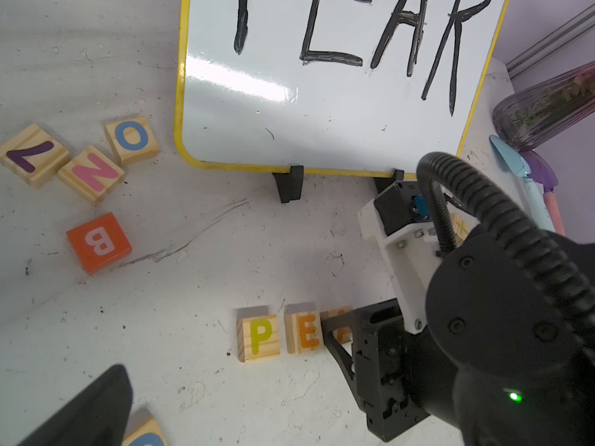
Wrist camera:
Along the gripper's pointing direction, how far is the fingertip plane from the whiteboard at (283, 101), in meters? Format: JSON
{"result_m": 0.227}
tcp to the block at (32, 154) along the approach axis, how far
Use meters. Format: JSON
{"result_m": 0.144}
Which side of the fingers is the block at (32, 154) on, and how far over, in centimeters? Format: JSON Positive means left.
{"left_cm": 17.7}
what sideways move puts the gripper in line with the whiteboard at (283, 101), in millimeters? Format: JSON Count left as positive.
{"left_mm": 12}
